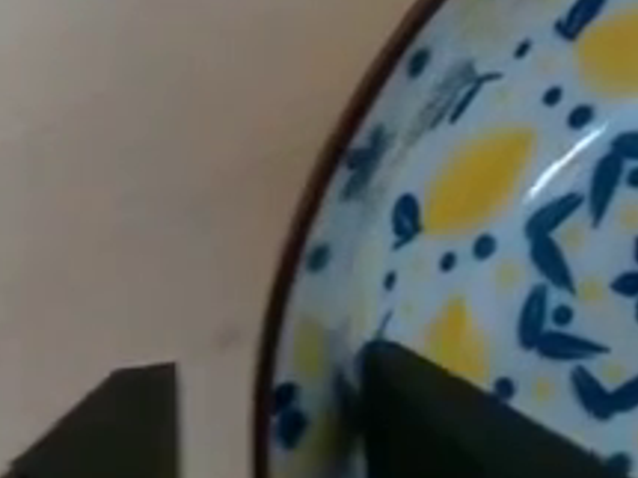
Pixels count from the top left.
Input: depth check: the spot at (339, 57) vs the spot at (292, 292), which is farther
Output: spot at (339, 57)
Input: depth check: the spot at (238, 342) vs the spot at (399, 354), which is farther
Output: spot at (238, 342)
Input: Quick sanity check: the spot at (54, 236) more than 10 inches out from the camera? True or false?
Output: false
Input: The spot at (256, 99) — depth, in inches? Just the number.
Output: 5.8
